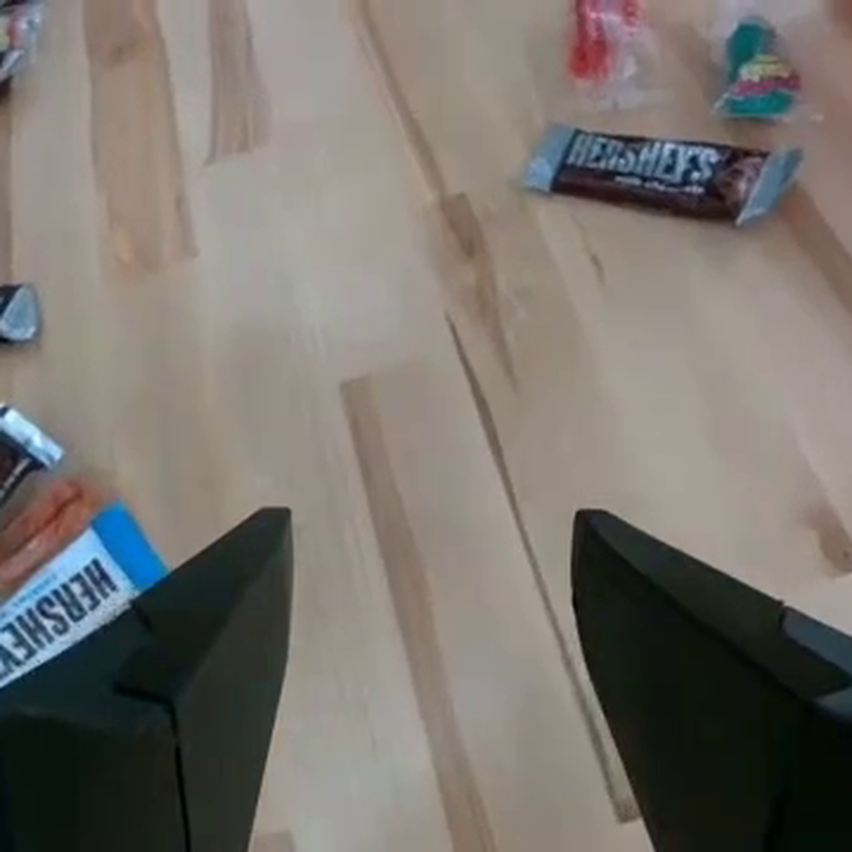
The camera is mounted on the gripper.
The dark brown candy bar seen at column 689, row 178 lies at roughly 10.5 inches from the camera.
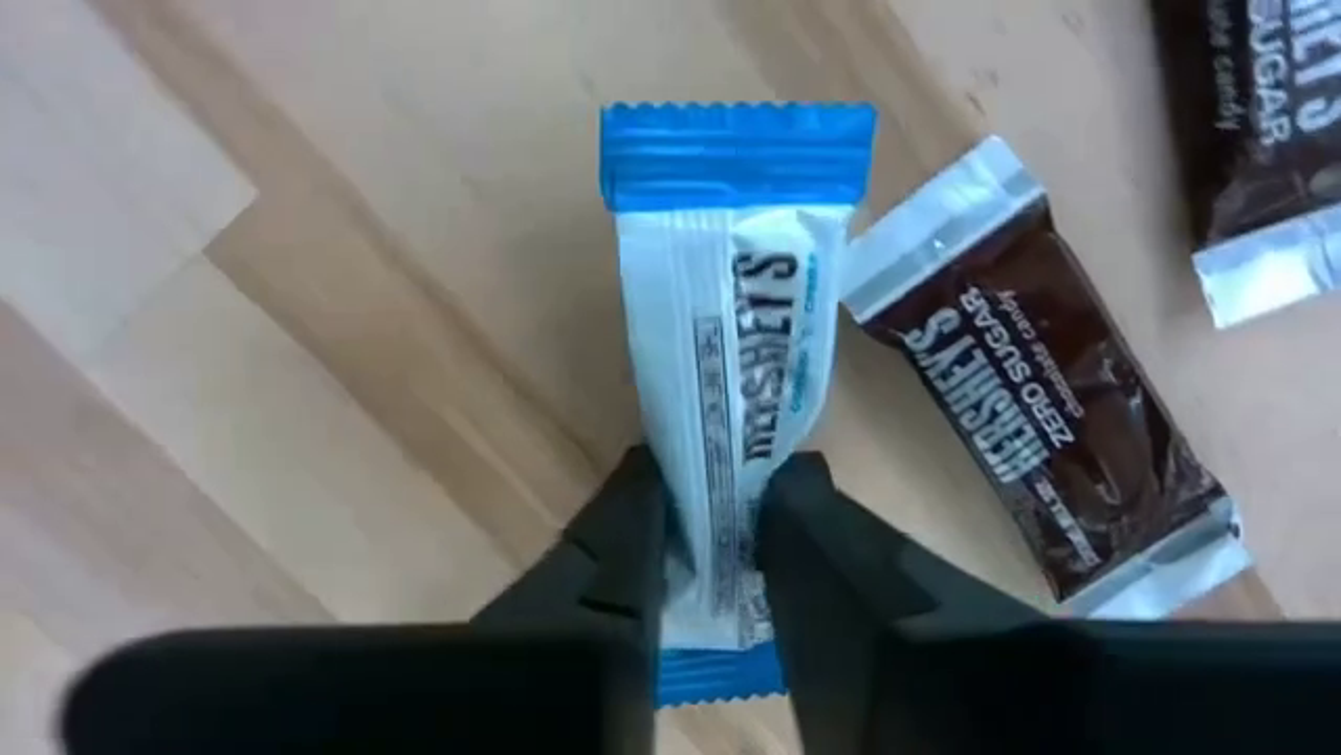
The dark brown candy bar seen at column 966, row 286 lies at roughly 3.7 inches from the camera.
